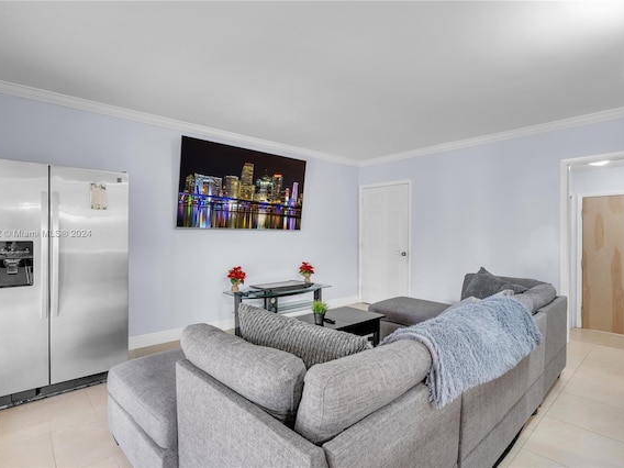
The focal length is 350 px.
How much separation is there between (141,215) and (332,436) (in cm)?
319

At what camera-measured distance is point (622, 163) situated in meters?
4.09

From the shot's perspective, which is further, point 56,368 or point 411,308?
point 411,308

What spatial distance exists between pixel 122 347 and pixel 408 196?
406 centimetres

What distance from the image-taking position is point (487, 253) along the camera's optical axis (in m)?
4.35

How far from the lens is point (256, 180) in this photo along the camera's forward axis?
4403 millimetres

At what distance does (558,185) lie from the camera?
3819 mm

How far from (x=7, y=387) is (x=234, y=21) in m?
2.87

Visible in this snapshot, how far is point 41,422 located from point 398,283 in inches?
171

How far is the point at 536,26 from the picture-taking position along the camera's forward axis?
6.86ft

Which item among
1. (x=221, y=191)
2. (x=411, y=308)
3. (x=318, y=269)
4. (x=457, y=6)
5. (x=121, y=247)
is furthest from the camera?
(x=318, y=269)

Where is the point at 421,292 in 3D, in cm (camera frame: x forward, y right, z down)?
(497, 155, 84)

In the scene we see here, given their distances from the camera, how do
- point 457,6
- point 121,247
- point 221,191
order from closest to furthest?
point 457,6 → point 121,247 → point 221,191

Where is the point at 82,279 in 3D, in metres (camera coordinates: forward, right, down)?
(2.66, -1.80, 0.36)

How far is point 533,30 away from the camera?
2.13 metres

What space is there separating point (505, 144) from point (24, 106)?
4944 millimetres

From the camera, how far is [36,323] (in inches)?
97.0

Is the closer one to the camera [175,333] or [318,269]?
[175,333]

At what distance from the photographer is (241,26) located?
2.06 m

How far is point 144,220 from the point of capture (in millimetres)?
3527

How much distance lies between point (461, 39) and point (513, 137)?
2.39m

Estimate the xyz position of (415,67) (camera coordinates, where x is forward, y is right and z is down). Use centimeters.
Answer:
(256, 76, -122)

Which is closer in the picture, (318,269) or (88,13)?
(88,13)
